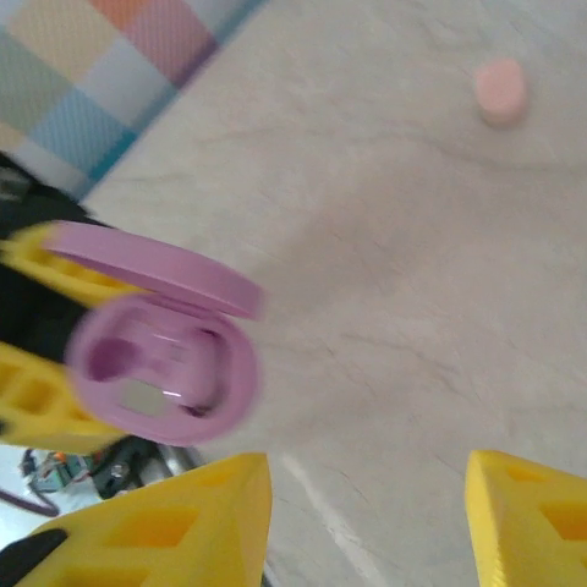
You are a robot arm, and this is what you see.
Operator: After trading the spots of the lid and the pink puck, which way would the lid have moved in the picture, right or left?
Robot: Right
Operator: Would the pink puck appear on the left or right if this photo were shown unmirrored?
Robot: Right
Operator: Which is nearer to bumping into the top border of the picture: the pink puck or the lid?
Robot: The pink puck
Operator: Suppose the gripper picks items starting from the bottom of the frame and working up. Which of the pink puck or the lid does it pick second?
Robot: The pink puck
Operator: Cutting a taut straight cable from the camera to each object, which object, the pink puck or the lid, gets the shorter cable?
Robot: The lid
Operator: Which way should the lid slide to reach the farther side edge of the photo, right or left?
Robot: Right
